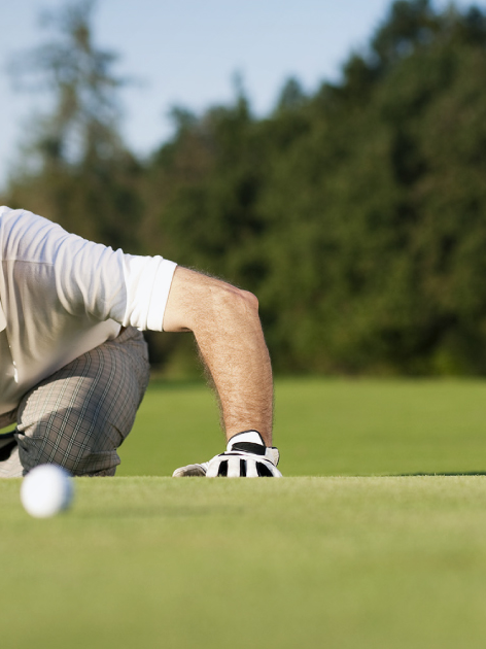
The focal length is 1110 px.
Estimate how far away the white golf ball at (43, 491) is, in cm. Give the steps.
Opposite edges: (47, 463), (47, 518)
Physical size ~ 10.3 cm
Size in pixels = 518 - 463 = 55 px
Distance from the camera = focal length * physical size / size in pixels = 1110 * 10.3 / 55 = 207.9 cm
